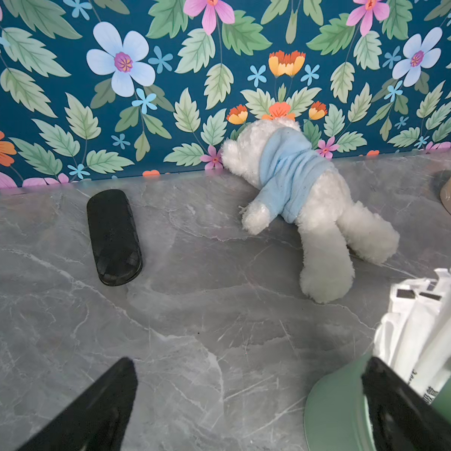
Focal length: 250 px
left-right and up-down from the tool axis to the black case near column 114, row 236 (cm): left 20.2, down 8.9
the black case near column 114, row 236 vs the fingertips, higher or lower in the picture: higher
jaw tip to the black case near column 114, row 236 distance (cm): 34.0
